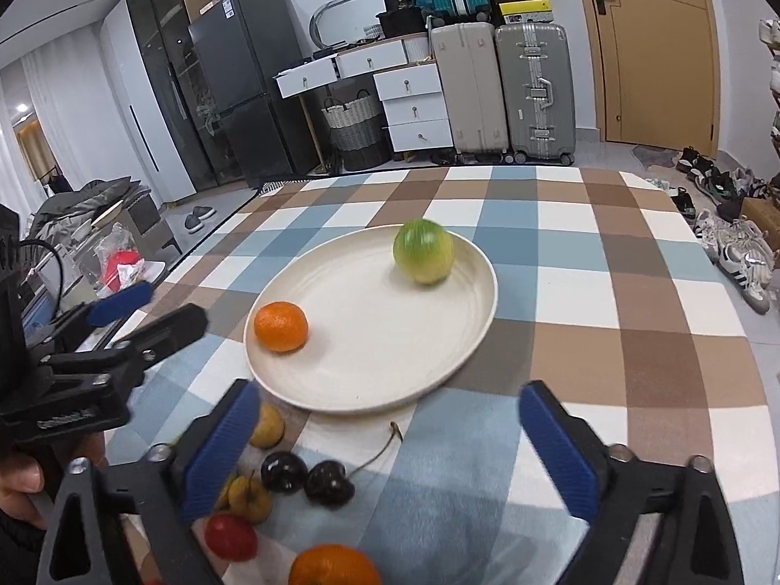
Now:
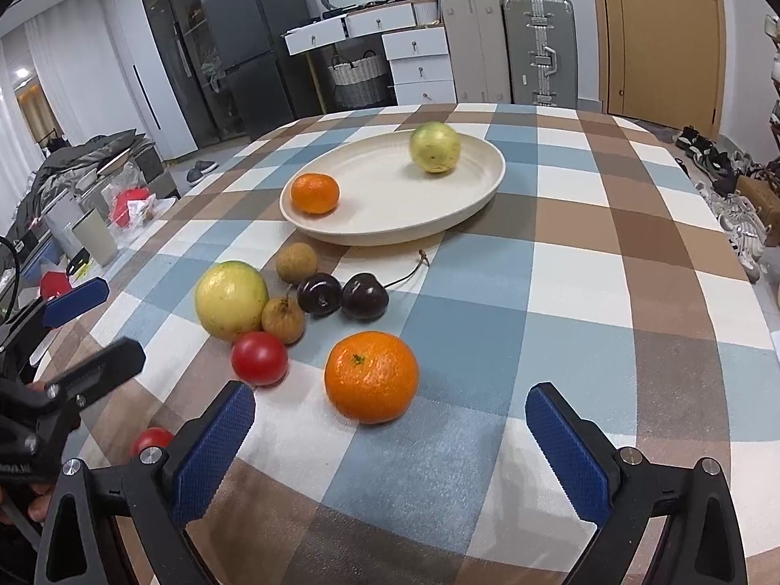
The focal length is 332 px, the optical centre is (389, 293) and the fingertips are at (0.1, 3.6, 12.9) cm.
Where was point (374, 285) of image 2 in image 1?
[338, 478]
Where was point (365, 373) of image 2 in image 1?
out of view
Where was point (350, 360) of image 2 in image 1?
out of view
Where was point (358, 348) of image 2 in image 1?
[317, 571]
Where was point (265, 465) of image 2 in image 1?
out of view
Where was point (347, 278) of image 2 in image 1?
[312, 460]
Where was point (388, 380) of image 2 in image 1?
out of view
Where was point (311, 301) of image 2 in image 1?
[276, 482]
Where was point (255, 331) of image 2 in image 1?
[223, 511]
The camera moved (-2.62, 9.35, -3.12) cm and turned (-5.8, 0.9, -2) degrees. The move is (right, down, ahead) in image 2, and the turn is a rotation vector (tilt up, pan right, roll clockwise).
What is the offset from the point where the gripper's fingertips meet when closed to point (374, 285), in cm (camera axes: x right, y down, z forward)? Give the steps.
Same point in image 1: (338, 478)
Lens distortion: too large to triangulate
Depth ≈ 20.9 cm
Right of the camera = (x - centre x) · depth / focal length = (374 - 389) · 20.9 / 332 = -0.9 cm
Down from the camera = (y - centre y) · depth / focal length = (285 - 293) · 20.9 / 332 = -0.5 cm
Offset = (right, down, depth) - fingertips = (-0.9, -0.5, 20.9) - (0.1, 3.6, 12.9) = (-1.0, -4.1, 8.0) cm
Between the fingers? no
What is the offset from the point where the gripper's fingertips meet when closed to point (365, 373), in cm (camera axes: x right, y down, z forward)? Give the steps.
Same point in image 1: out of view, so can't triangulate
Depth ≈ 14.8 cm
Right of the camera = (x - centre x) · depth / focal length = (365 - 389) · 14.8 / 332 = -1.1 cm
Down from the camera = (y - centre y) · depth / focal length = (373 - 293) · 14.8 / 332 = 3.6 cm
Offset = (right, down, depth) - fingertips = (-1.1, 3.6, 14.8) - (0.1, 3.6, 12.9) = (-1.2, 0.0, 1.9) cm
Between the fingers? no
